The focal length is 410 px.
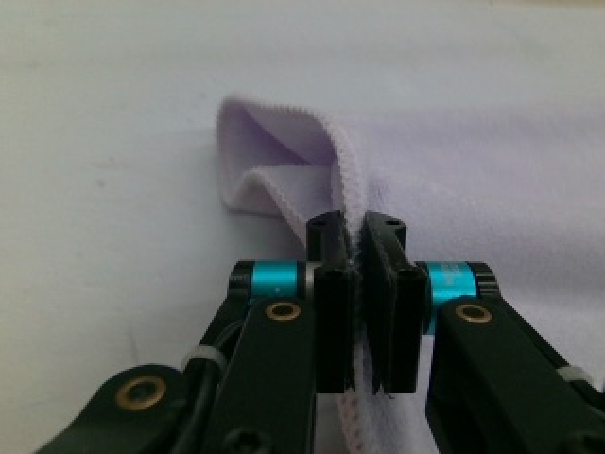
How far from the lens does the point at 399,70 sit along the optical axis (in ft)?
0.747

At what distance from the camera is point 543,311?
0.153m

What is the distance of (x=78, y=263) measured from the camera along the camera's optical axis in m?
0.130

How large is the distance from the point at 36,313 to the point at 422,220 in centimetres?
13.4

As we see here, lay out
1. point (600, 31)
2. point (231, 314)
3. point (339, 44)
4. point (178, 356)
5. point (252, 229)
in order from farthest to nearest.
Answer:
point (600, 31)
point (339, 44)
point (252, 229)
point (178, 356)
point (231, 314)

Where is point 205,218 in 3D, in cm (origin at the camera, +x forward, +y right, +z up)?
(14.8, -3.5, 0.3)

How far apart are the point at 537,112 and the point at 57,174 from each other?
23.7 centimetres

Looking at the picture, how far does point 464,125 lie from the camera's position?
0.208 metres

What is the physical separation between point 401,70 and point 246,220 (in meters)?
0.140

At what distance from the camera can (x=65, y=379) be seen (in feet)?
0.362

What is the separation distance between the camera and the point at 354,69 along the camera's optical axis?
0.220m

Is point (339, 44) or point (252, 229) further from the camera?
point (339, 44)

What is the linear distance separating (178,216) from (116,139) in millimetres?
45

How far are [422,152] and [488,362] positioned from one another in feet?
0.497

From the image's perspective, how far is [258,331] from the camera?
0.219ft

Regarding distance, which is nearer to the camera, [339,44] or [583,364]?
[583,364]

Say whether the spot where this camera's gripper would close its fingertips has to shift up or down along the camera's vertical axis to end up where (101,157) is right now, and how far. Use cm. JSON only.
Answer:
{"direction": "up", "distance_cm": 3.3}

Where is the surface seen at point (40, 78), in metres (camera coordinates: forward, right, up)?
(0.173, -0.109, 0.062)

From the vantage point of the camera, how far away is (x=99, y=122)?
16.5 centimetres

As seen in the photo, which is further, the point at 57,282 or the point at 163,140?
the point at 163,140

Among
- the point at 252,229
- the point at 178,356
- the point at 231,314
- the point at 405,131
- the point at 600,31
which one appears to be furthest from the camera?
the point at 600,31

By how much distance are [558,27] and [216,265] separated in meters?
0.326

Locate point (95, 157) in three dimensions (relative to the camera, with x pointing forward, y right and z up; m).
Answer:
(0.154, -0.077, 0.026)

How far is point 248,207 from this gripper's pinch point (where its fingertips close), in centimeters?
5.1

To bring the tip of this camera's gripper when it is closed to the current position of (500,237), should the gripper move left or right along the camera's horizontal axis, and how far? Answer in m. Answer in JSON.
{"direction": "right", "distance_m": 0.067}

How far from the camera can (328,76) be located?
21.2 cm

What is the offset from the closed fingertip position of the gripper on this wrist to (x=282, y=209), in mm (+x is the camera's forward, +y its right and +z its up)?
(21, -19, 13)
